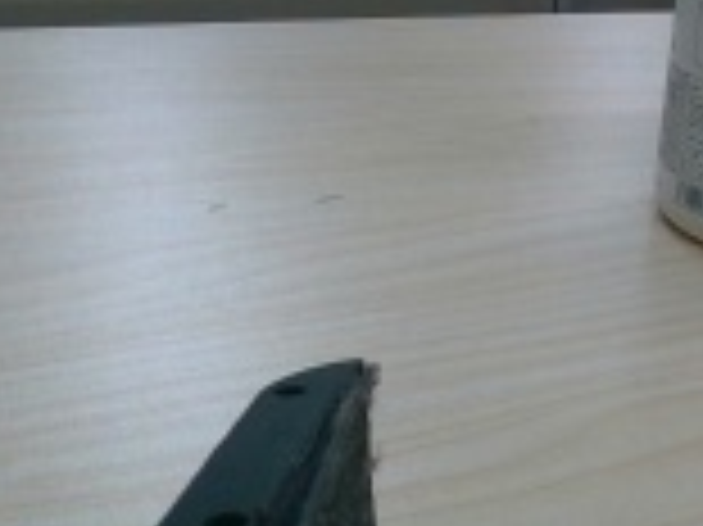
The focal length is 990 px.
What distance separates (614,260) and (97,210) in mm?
142

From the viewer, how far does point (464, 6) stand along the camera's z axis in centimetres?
158.5

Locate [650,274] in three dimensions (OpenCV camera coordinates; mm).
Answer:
(81, 3, 258)

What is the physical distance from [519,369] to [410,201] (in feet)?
0.309

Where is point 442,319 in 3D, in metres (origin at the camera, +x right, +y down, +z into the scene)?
(0.022, 0.014, 0.237)

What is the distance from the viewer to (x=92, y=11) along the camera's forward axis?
58.17 inches

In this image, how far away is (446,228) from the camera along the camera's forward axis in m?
0.282

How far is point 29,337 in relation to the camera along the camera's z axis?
230 millimetres

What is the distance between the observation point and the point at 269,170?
1.042 feet

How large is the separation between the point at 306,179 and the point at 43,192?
0.240ft

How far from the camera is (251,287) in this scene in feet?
0.821

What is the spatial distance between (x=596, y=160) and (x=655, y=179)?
0.023 metres

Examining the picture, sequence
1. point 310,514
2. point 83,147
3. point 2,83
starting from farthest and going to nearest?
point 2,83
point 83,147
point 310,514

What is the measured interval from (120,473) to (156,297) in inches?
2.60

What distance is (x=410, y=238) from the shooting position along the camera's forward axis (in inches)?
10.85

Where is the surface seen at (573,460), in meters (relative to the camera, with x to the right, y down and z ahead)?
(0.044, 0.039, 0.188)

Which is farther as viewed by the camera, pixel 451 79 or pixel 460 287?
pixel 451 79

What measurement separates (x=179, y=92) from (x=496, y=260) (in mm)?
163

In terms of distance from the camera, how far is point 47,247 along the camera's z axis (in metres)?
0.269

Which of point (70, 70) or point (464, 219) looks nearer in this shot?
point (464, 219)

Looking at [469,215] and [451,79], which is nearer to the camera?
[469,215]

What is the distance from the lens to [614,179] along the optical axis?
1.037 ft

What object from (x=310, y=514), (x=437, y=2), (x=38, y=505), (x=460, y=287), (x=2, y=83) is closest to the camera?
(x=310, y=514)
